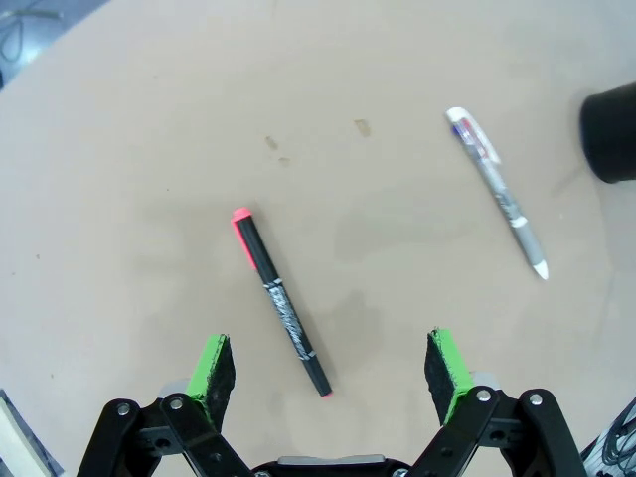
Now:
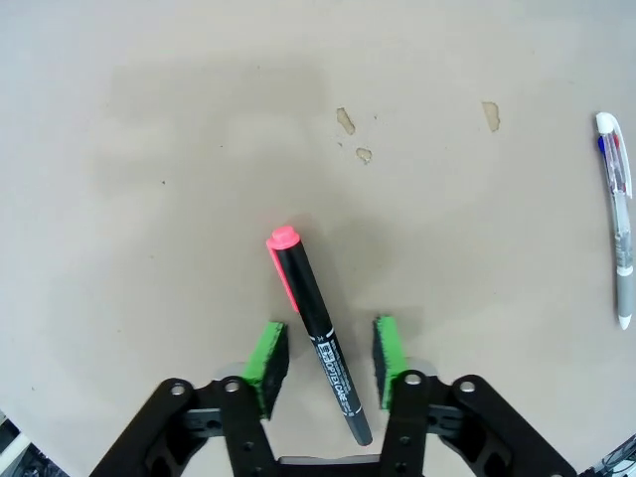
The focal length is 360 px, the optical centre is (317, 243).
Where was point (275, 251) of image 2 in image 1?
[236, 223]
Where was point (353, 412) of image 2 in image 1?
[308, 356]
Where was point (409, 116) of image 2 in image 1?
[310, 135]
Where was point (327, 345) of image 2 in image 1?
[277, 290]
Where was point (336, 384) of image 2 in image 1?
[288, 325]
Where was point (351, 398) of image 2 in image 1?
[304, 342]
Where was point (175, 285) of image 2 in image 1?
[173, 260]
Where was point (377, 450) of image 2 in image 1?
[341, 408]
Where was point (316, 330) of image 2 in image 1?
[267, 279]
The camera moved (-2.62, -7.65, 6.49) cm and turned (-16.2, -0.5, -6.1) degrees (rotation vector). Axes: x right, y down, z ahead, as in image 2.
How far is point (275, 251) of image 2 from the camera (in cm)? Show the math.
In image 1: (236, 223)
Lens distortion: small
With the camera's turn undone = (236, 223) rotated by (16.2, 0.5, 6.1) degrees = (243, 108)
Shift in y = 108 - 251 = -143 px
Pixels from centre = 108 - 243 = -135 px
Depth = (focal length * move down - pixels from centre * move ahead) / shift = (360 * (-7.65) - (-135) * 6.49) / (-143) = (-2754 - (-876.15)) / (-143) = -1877.85 / (-143) = 13.1 cm
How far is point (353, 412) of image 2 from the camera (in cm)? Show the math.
In image 1: (308, 356)
Lens distortion: too large to triangulate
Depth by eye: about 16.2 cm
